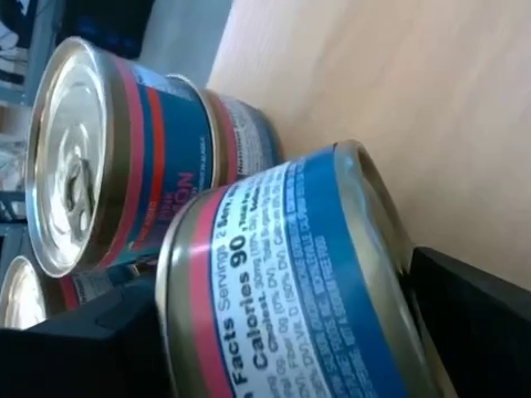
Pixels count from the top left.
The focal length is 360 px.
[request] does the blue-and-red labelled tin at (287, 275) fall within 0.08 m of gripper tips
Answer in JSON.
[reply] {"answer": true}
